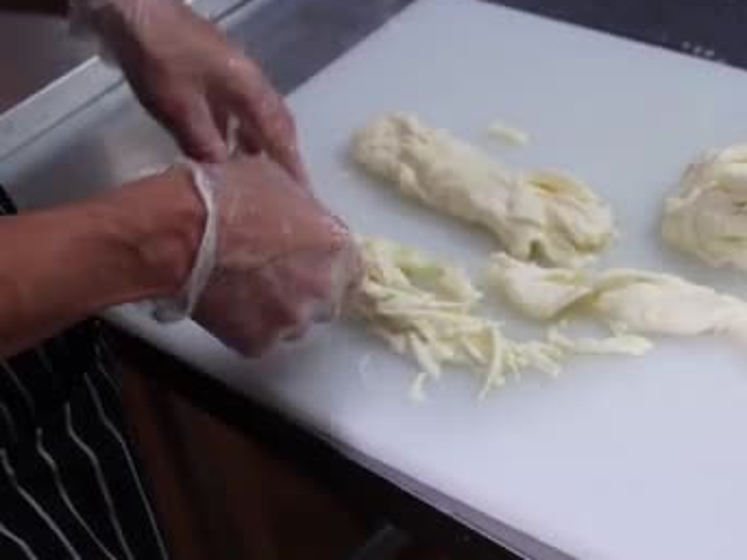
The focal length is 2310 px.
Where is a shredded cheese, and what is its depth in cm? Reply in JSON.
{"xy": [454, 321], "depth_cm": 123.2}
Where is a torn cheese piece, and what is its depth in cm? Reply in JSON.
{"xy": [678, 312], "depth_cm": 119.6}
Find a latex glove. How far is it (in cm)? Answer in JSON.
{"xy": [184, 68], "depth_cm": 130.6}
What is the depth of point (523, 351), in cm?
121.0
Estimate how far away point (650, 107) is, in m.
1.361
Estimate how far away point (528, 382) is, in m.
1.200
